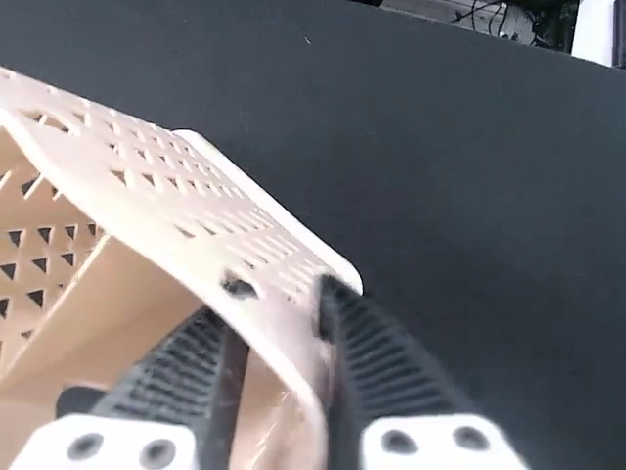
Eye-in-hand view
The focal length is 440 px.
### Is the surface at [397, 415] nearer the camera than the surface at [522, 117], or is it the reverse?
the surface at [397, 415]

